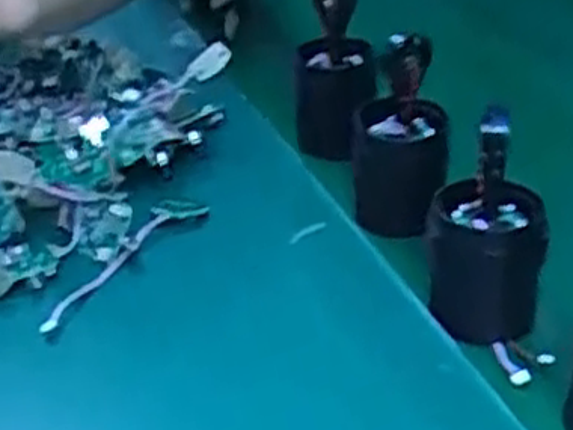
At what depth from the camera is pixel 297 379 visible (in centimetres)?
51.3

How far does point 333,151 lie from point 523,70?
60.1 cm

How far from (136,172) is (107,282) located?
0.094m

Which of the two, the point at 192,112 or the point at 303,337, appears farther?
the point at 192,112

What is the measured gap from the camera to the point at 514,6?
1238 mm

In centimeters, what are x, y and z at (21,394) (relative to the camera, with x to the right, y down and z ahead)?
(-12.6, 8.5, 49.0)

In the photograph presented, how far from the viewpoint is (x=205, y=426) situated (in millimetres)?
474

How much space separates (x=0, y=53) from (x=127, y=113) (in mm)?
99

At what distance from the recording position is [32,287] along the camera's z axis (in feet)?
1.831

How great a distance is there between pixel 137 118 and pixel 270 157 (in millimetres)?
87

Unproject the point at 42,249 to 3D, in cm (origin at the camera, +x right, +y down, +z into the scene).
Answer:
(-13.6, 1.9, 57.7)

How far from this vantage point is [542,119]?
1.240m

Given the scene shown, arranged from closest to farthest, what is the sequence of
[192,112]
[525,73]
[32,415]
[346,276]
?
1. [32,415]
2. [346,276]
3. [192,112]
4. [525,73]

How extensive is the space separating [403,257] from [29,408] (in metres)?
0.246

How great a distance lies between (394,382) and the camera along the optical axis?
511 mm

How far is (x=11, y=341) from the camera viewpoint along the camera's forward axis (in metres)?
0.526

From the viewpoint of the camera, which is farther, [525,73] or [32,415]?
[525,73]

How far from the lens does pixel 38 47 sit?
683 millimetres

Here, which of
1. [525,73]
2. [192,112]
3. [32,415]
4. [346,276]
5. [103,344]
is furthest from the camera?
[525,73]

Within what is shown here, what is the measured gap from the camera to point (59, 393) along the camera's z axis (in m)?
0.490

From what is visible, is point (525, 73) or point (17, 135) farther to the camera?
point (525, 73)

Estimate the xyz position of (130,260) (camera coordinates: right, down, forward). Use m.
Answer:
(-0.088, 0.025, 0.583)

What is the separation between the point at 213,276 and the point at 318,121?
17.1cm
